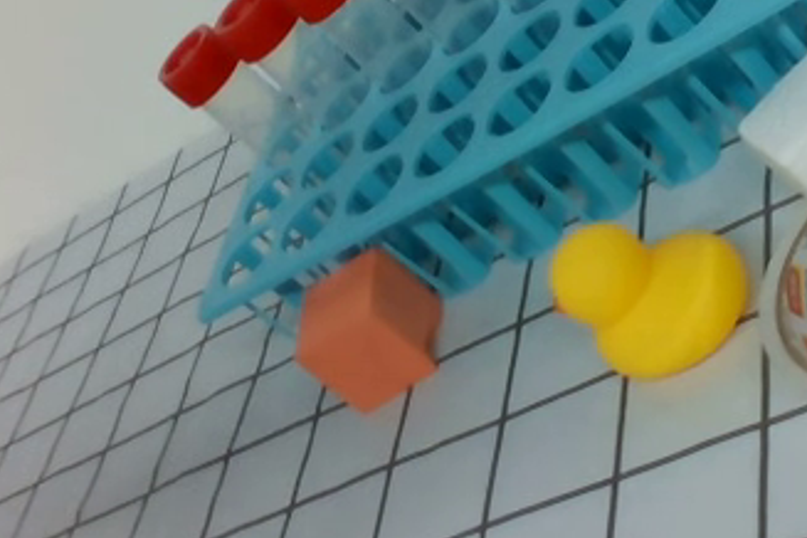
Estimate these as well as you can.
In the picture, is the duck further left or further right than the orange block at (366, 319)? right
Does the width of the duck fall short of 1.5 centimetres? No.
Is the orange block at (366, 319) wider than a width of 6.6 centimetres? No.
